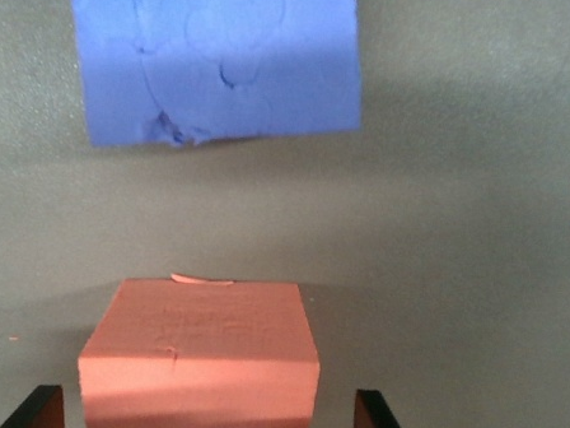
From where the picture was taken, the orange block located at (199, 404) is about 12 cm away.
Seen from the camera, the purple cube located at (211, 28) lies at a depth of 10 cm.
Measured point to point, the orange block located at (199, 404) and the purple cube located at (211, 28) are 9 cm apart.
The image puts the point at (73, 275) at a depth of 17 cm.
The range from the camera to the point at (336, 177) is 17 cm.
